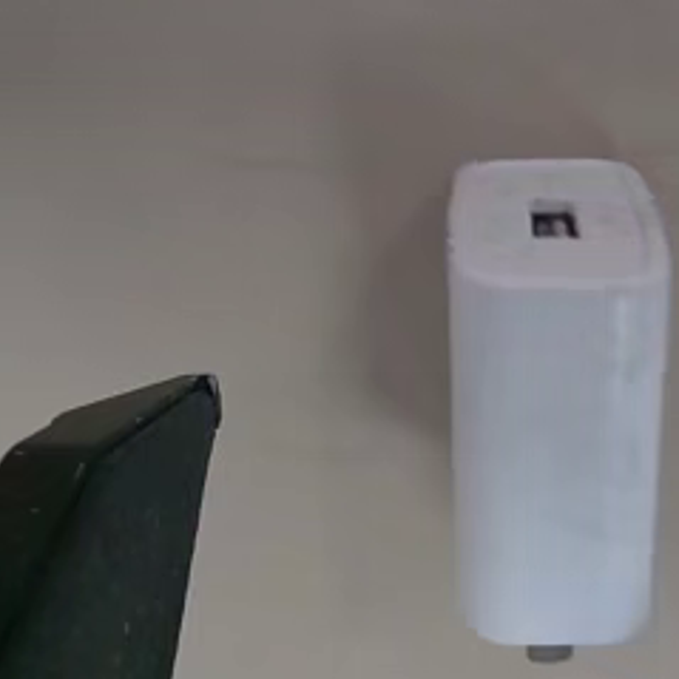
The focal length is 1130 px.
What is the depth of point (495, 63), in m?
0.137
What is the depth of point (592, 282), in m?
0.116
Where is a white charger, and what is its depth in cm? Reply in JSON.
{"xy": [555, 396], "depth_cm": 11.7}
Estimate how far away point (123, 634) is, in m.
0.078
